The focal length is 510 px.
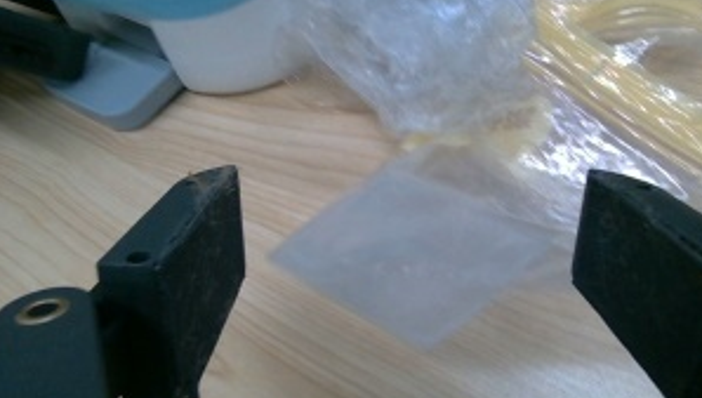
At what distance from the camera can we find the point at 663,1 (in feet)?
0.72

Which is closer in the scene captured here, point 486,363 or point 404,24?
point 486,363

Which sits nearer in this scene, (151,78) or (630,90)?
(630,90)

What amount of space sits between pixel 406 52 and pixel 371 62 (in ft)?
0.05

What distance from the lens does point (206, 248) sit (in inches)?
3.27

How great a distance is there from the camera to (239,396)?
154mm

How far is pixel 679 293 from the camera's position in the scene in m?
0.07

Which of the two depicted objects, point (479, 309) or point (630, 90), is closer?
point (479, 309)

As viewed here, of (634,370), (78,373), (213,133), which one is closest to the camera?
(78,373)

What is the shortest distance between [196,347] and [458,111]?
141 mm

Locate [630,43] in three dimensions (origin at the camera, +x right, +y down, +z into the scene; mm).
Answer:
(121, -67, 214)

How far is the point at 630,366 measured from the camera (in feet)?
0.48

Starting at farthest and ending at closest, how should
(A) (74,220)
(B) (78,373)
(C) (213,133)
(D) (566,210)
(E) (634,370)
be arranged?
(C) (213,133) > (A) (74,220) > (D) (566,210) > (E) (634,370) > (B) (78,373)

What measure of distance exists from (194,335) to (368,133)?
0.490 feet

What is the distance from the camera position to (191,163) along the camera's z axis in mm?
215

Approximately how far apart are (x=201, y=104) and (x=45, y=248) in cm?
8.8

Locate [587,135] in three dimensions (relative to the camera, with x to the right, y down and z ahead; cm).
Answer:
(8.9, -2.4, 18.8)

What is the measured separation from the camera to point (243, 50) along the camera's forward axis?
0.22 meters

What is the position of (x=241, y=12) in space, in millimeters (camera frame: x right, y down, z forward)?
(-43, -73, 201)

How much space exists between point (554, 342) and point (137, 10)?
0.19 metres

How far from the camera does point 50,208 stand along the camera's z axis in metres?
0.21

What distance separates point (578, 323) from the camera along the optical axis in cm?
15.5
